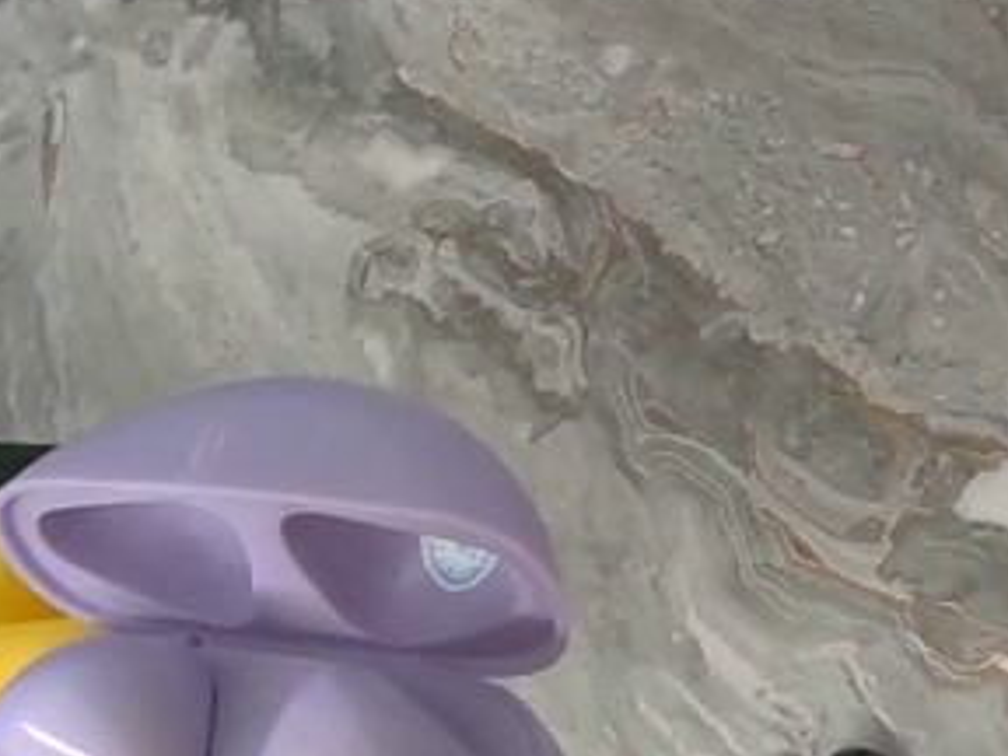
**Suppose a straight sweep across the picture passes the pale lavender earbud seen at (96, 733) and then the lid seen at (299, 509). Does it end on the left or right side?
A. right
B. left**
A

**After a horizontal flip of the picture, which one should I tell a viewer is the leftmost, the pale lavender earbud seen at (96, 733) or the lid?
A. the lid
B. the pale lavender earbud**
A

